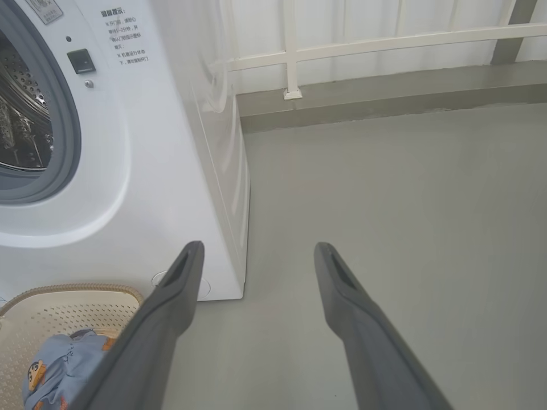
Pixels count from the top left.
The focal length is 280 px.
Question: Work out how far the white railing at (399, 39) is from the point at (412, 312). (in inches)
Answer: 34 in

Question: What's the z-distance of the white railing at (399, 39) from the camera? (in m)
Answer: 0.95 m

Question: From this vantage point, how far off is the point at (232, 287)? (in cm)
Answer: 49 cm

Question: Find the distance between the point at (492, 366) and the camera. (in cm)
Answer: 42 cm

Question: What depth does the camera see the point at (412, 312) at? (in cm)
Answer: 49 cm

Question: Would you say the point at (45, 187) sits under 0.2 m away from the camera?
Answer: no

